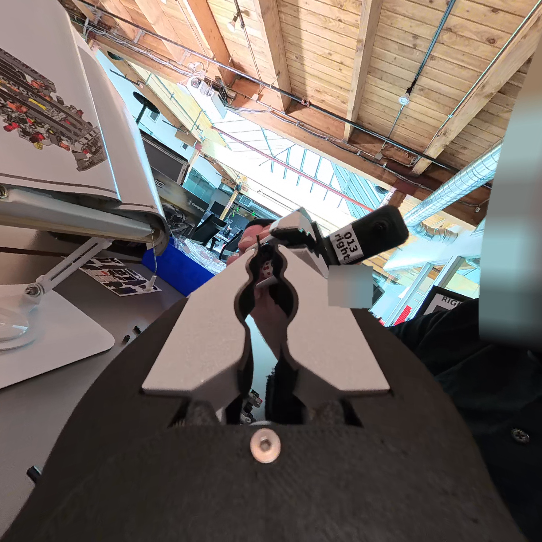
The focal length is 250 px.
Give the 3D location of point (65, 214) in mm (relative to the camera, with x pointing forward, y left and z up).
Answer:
(212, 178, 48)

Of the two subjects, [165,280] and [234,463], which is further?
[165,280]

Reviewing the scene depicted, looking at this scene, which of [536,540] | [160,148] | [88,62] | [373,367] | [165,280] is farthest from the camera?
[160,148]

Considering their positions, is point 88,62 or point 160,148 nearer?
point 88,62

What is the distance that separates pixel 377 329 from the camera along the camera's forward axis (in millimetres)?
81

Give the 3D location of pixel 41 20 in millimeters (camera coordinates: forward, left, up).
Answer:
(219, 202, 220)

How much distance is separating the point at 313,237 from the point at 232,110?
212.66 inches

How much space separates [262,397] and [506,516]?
17.67 inches

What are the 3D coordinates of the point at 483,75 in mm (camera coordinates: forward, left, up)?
(2363, -1979, 1807)

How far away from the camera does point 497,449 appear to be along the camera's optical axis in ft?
0.819

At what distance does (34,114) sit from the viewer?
19.2cm

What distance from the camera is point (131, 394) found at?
0.201ft

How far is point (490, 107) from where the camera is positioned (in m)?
2.669

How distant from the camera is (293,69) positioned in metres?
3.813

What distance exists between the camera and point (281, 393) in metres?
0.370

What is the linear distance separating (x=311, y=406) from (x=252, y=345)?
59.7 cm

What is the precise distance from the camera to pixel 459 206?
384.1cm

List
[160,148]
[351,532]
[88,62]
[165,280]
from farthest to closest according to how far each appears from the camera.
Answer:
[160,148] > [165,280] > [88,62] > [351,532]

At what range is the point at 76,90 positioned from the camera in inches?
9.03

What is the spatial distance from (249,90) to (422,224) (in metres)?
4.077

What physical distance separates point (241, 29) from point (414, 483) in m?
4.998

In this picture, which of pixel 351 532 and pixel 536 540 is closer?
pixel 351 532

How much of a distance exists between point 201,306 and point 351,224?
9.25 inches
